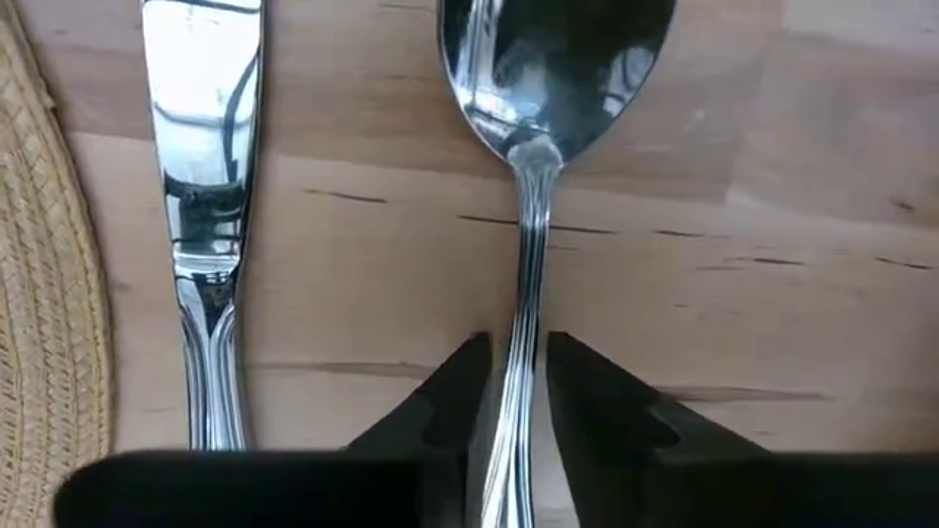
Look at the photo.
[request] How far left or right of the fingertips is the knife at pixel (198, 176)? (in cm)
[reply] 6.4 centimeters left
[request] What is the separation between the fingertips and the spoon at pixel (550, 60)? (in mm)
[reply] ~61 millimeters
